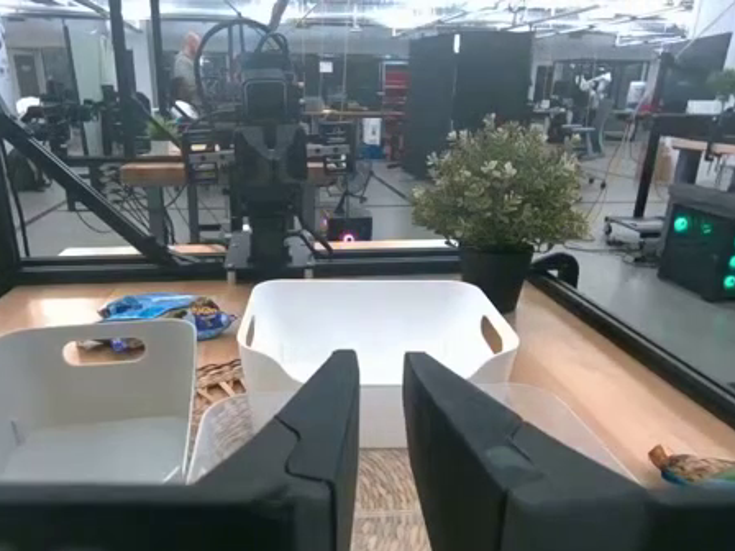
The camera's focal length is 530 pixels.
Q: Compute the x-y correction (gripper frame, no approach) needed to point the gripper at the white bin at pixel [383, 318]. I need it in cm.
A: Move the gripper 3.3cm to the right and 12.7cm down.
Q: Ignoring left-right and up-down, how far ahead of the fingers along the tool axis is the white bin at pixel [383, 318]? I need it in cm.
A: I'd say 33.1cm.
